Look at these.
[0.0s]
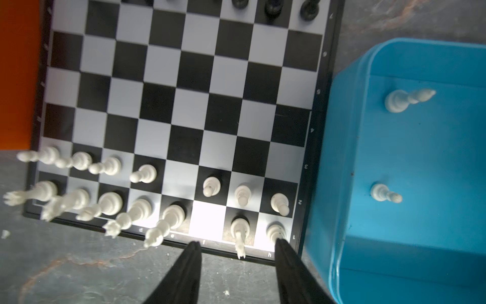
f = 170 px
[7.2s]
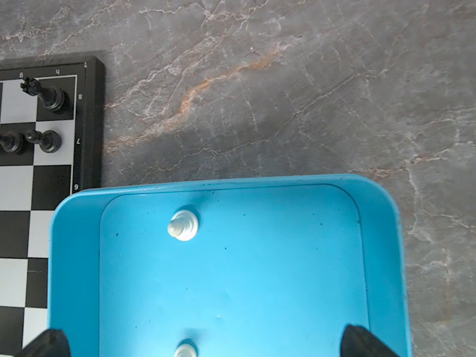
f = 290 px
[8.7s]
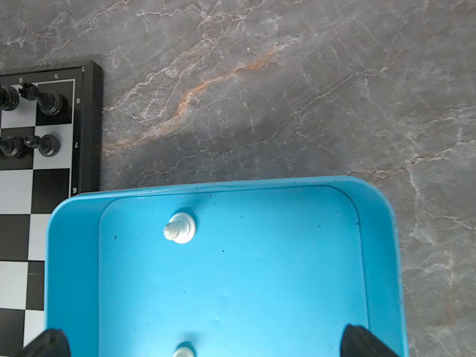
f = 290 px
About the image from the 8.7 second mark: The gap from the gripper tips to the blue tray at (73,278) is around 0.121 metres.
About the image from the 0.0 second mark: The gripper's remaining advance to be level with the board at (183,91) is 0.105 metres.
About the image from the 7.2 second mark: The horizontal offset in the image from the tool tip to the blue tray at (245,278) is 0.031 metres to the right.
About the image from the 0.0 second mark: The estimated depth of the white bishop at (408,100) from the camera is 0.149 metres.
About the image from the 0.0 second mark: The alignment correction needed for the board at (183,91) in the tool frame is 0.048 metres to the left and 0.062 metres up.
